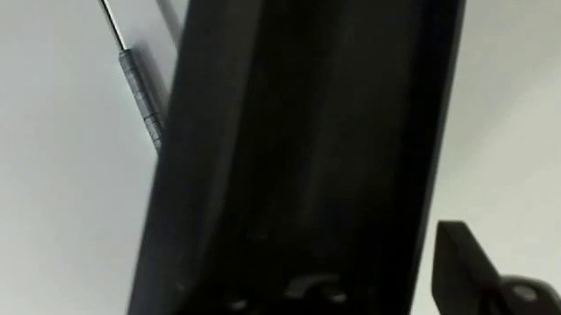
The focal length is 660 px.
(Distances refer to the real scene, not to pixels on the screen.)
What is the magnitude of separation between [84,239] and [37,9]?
233mm

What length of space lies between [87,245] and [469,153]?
0.389 m

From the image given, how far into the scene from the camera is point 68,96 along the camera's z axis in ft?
2.147

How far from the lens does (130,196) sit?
64.5 centimetres

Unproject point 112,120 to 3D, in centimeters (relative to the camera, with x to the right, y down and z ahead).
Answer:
(-16.6, -3.7, 65.2)

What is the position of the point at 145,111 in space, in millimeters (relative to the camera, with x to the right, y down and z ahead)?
(-132, -45, 646)

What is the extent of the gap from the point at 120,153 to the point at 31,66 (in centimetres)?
12.4

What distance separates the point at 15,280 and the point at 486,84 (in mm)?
503

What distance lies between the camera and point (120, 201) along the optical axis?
0.643 metres

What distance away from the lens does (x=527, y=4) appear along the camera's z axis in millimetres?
666

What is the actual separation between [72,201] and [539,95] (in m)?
0.475

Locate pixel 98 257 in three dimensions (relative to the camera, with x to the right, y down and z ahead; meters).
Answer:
(-0.178, 0.098, 0.637)

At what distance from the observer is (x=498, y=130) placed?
2.154ft

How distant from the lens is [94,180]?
2.116 ft

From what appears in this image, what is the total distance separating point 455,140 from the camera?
2.151ft

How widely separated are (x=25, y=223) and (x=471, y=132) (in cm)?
44.9

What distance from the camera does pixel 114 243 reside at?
639 millimetres

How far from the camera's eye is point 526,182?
0.654 meters
